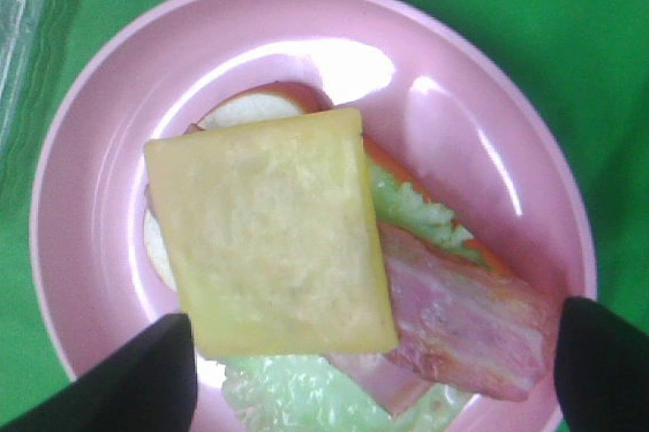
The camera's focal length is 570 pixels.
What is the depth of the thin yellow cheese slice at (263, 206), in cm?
20.4
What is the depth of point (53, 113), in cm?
24.8
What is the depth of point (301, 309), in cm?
19.9
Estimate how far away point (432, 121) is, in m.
0.21
